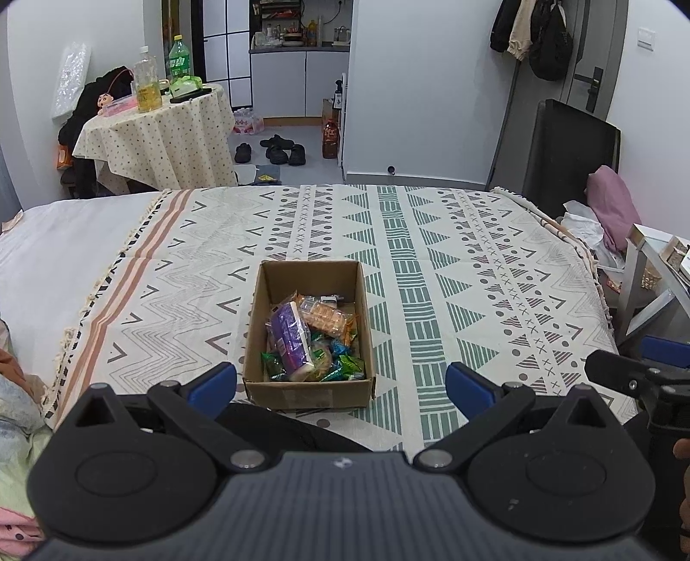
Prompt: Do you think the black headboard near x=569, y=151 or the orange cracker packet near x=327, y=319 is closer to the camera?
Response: the orange cracker packet

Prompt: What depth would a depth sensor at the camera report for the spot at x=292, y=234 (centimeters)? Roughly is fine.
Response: 70cm

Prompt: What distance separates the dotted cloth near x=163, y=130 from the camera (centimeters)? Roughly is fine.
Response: 78cm

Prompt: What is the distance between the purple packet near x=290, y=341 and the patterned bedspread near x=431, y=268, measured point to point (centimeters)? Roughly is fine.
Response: 34cm

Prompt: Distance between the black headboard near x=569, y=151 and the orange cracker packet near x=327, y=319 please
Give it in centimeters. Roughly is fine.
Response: 92cm

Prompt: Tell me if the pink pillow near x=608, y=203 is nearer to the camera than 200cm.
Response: yes

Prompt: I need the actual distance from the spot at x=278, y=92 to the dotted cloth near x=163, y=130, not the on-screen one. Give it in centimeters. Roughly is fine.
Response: 200cm

